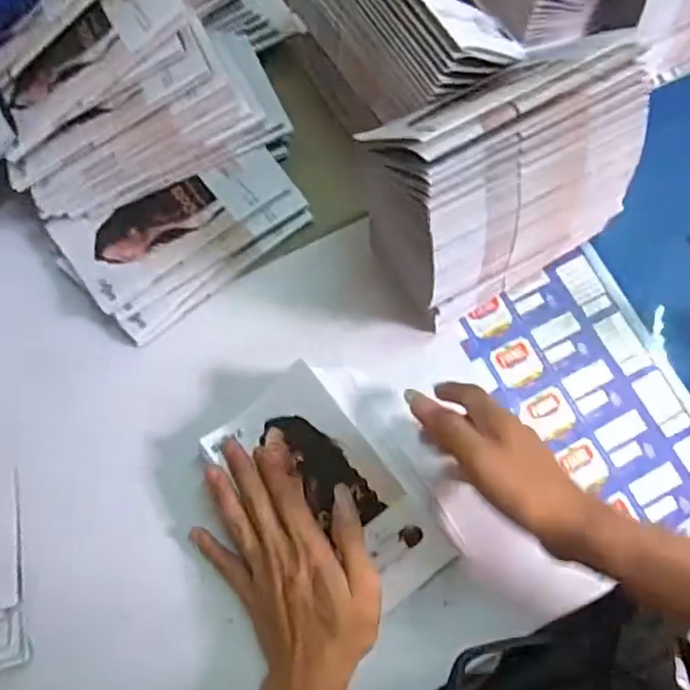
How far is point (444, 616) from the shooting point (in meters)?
0.425

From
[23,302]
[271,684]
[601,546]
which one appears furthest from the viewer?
[23,302]

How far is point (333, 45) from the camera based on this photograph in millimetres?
517

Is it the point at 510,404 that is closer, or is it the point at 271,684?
the point at 271,684

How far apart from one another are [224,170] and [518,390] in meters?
0.303

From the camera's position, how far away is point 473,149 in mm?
372

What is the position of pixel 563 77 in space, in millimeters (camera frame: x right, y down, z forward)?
(135, -163, 379)

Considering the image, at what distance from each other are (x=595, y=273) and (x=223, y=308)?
31.4 centimetres

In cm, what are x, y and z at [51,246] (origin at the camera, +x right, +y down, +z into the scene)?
(-23.3, -7.7, 54.7)

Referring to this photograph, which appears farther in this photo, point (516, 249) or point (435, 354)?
point (435, 354)

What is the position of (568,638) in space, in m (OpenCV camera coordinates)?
(0.208, 0.274, 0.534)

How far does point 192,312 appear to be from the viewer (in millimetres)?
525

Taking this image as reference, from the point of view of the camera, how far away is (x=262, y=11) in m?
0.578

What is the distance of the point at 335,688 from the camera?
0.383 meters

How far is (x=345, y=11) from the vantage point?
1.615 feet

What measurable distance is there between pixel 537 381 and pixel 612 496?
10.7 cm

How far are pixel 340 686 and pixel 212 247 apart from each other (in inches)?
13.40

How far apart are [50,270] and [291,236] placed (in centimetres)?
19.7

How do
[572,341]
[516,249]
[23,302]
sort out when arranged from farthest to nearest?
1. [23,302]
2. [572,341]
3. [516,249]

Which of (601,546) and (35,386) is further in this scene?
(35,386)

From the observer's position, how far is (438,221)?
38.9cm

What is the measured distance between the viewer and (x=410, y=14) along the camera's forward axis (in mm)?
448

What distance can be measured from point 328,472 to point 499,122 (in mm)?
255
